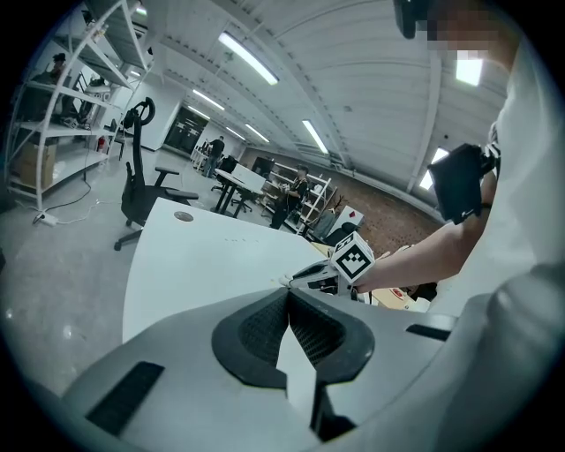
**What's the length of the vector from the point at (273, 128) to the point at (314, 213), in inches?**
136.7 in.

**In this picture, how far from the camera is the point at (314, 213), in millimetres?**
4265 mm.

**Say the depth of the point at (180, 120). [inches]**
159.2 in.

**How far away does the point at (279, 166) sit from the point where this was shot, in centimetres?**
500.3 cm.

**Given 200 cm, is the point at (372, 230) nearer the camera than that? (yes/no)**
No.

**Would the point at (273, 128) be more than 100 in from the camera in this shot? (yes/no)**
Yes.

